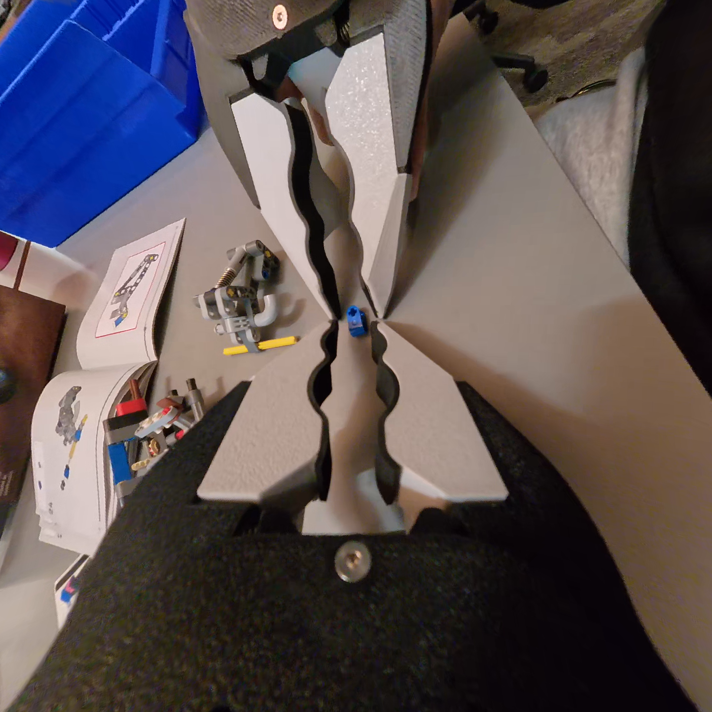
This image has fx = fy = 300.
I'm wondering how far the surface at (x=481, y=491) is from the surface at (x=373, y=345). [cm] 7.4 cm.
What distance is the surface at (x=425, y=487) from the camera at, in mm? 66 mm.
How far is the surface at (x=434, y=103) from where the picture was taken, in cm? 18.2 cm.
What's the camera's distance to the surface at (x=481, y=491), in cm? 6.5 cm.
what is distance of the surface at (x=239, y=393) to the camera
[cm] 9.1 cm.
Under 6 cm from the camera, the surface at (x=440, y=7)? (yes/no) No.
